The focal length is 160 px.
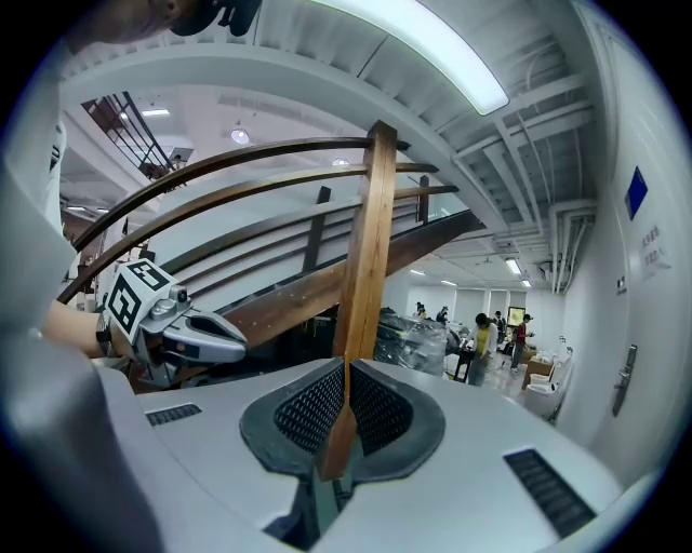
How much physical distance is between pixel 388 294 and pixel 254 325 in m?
2.280

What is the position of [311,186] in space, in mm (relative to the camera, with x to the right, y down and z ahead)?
(-511, -1292, 2078)

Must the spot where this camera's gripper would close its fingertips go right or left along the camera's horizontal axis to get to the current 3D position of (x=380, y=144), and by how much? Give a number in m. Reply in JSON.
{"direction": "right", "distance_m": 0.195}

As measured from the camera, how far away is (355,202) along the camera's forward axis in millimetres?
776

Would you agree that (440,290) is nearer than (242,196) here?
No

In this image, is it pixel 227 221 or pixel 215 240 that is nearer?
pixel 215 240

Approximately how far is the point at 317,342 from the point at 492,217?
2.393m

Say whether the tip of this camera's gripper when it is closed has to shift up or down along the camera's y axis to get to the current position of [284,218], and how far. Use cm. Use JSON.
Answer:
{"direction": "up", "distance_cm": 30.2}

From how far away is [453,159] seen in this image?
3.234 feet

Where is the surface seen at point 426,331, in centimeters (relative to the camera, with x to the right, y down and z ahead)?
(59.4, 40.2, 113.8)

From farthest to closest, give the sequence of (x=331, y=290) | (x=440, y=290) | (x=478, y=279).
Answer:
(x=440, y=290) → (x=478, y=279) → (x=331, y=290)

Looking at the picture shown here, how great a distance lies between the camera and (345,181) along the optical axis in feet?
7.609

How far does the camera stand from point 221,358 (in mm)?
161

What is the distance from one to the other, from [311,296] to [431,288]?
16.956 feet

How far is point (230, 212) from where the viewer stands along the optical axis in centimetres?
161.1

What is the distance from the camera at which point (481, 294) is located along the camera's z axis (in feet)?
13.828

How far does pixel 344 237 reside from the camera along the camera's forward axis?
2330 millimetres

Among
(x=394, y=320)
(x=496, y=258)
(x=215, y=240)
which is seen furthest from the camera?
(x=496, y=258)

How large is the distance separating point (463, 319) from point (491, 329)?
9.638 ft

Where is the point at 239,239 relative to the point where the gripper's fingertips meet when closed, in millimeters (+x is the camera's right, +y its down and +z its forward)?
(-414, -204, 446)

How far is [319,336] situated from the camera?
124.9 cm

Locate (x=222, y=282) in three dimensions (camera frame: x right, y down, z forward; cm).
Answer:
(-144.3, 4.8, 159.2)

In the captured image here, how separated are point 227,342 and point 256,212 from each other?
2.058 meters

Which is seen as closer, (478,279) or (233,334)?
(233,334)

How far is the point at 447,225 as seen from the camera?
130.6cm

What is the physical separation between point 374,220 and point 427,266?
4323 millimetres

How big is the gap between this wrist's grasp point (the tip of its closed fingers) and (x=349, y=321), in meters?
0.613
